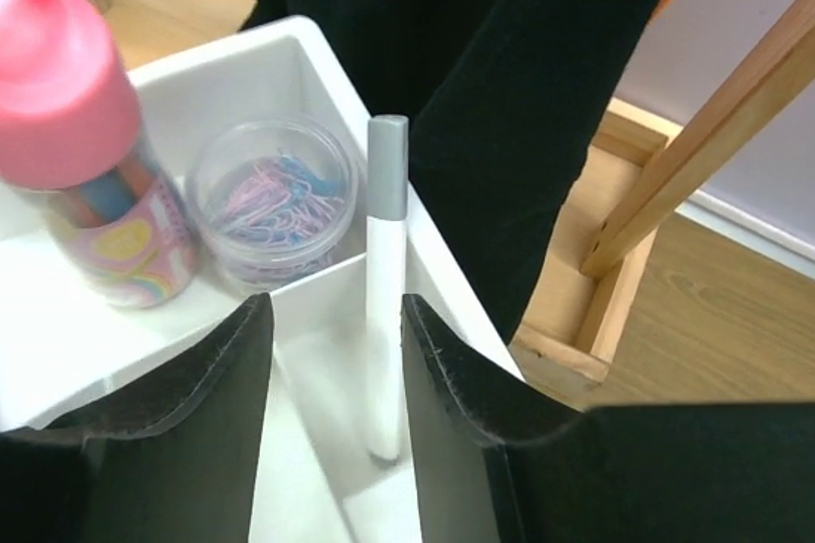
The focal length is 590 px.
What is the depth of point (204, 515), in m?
0.086
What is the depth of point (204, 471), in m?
0.087
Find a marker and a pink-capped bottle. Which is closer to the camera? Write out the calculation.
Marker: at (386, 257), depth ≈ 18.1 cm
Pink-capped bottle: at (23, 68), depth ≈ 12.6 cm
Compare the depths: 12.6 < 18.1
Closer to the camera: pink-capped bottle
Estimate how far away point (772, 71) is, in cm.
25.7
